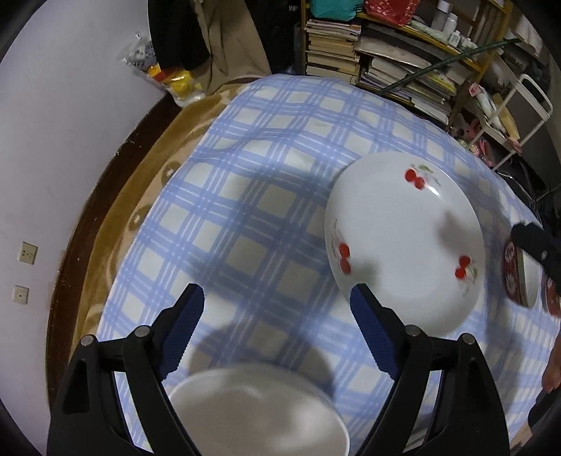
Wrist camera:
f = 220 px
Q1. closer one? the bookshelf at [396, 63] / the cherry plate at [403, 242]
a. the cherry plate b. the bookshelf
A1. a

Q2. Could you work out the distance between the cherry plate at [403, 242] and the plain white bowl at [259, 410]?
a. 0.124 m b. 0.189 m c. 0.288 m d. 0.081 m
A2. b

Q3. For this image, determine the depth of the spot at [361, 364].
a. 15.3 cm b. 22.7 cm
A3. a

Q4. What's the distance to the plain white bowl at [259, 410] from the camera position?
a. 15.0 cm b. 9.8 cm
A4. b

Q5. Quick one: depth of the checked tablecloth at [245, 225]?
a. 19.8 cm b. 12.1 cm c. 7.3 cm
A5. a

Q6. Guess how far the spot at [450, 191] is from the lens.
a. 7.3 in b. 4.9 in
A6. a

